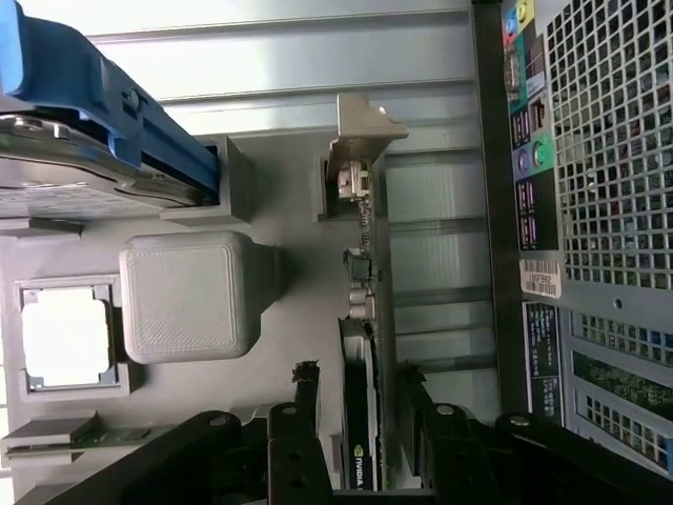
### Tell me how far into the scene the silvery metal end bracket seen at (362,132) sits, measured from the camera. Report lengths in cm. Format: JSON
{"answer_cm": 11.2}

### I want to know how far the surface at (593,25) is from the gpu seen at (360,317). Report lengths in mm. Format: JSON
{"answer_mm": 141}

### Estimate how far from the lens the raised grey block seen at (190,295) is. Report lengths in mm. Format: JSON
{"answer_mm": 89}

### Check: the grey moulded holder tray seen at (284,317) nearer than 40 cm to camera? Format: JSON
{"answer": true}

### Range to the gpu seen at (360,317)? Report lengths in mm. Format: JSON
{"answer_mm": 164}

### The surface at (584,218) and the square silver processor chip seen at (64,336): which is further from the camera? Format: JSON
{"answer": "square silver processor chip seen at (64,336)"}

